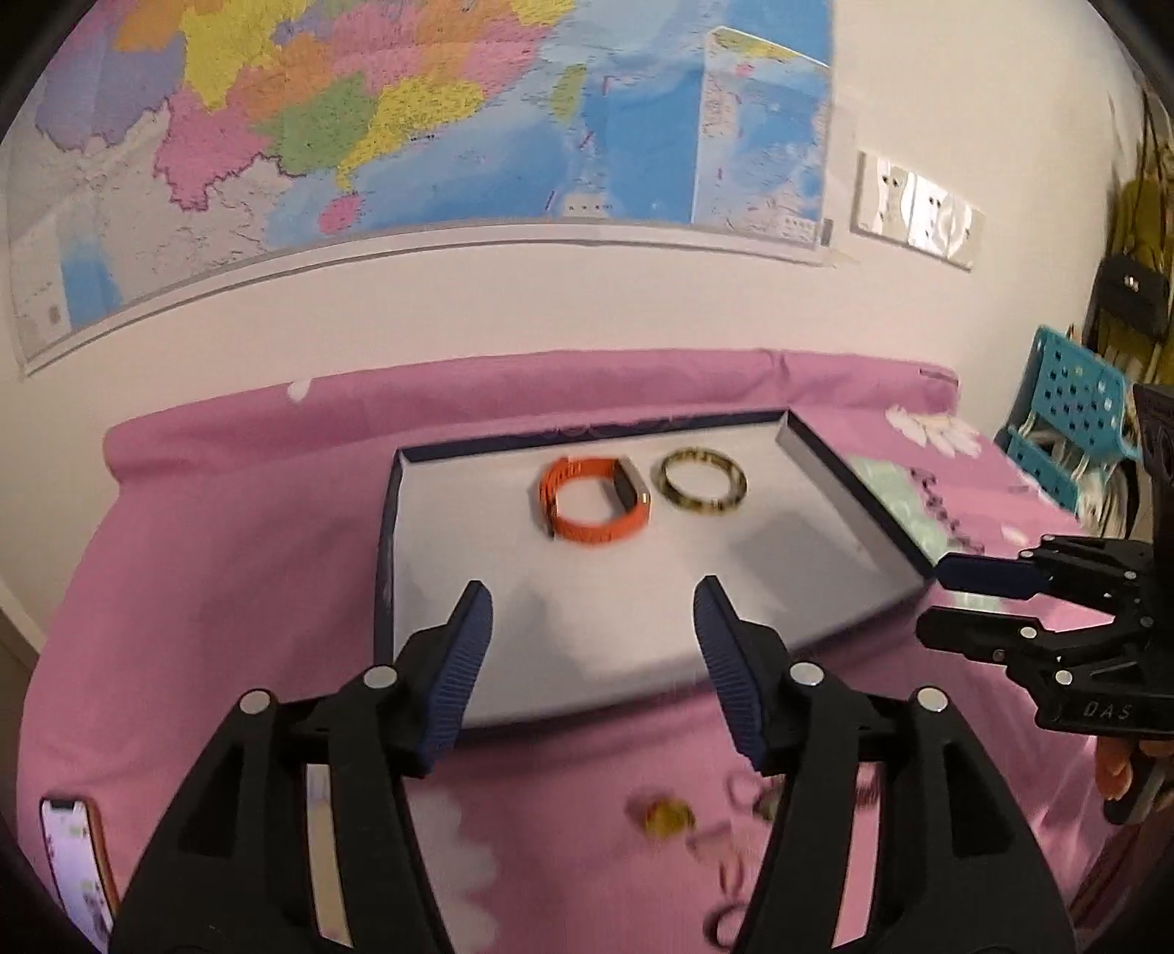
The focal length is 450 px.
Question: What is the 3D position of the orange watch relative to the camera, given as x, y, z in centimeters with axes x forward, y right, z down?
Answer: (26.6, 2.5, 1.3)

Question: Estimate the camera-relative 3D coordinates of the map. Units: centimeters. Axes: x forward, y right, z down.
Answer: (24.7, -9.5, -24.1)

